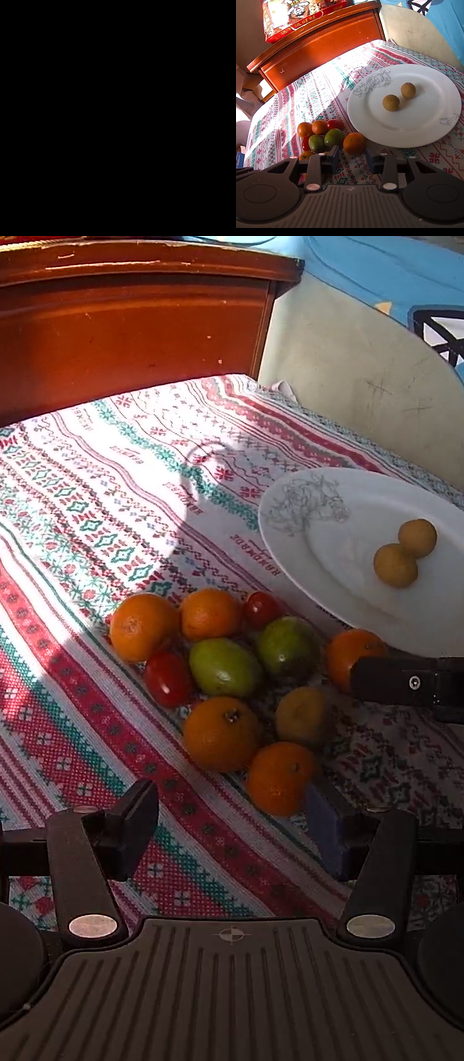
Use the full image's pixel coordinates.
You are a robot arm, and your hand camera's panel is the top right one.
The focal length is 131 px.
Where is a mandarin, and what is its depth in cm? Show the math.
Pixel: (354, 143)
Edges: (342, 144), (366, 144)
Size in pixels = 366 - 342 = 24 px
Real size ≈ 3.2 cm
Depth = focal length × real size / size in pixels = 131 × 3.2 / 24 = 17.5 cm
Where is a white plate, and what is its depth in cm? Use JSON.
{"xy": [440, 126], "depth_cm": 14.4}
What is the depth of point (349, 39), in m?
0.377
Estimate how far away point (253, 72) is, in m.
0.634
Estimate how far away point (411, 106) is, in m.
0.194
